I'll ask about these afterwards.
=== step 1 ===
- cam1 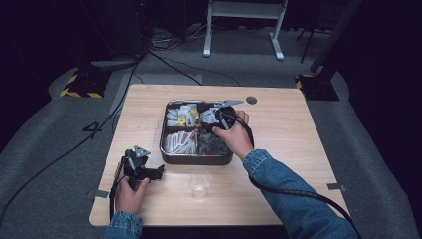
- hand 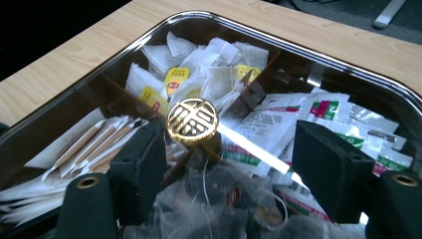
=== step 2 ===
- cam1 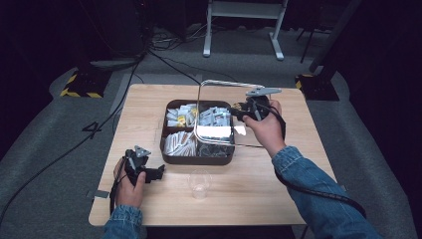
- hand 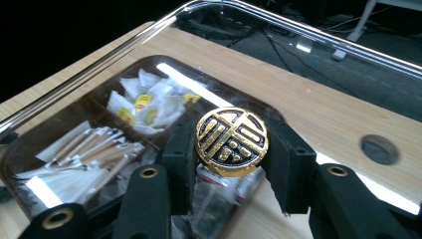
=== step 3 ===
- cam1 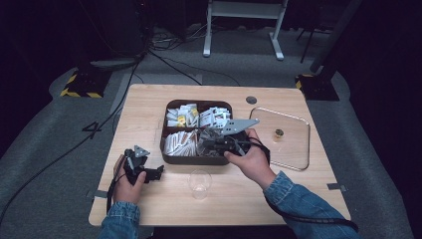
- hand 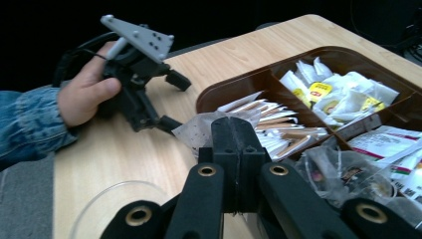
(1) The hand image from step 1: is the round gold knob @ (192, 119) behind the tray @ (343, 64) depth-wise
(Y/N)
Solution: N
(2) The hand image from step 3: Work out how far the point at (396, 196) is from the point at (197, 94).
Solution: 28.2 centimetres
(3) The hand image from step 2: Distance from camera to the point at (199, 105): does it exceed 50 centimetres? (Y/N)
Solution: N
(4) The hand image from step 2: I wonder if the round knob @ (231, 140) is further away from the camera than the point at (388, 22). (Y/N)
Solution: N
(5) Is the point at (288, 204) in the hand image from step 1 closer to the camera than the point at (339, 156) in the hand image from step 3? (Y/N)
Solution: Y
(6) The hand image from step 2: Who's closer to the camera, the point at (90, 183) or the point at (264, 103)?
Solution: the point at (90, 183)
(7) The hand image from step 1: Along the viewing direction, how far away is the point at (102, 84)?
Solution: 21.0 centimetres
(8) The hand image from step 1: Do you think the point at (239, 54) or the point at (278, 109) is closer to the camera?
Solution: the point at (278, 109)
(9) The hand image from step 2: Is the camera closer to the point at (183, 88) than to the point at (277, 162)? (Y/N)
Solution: N
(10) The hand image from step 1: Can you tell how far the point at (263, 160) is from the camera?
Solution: 15.1 centimetres
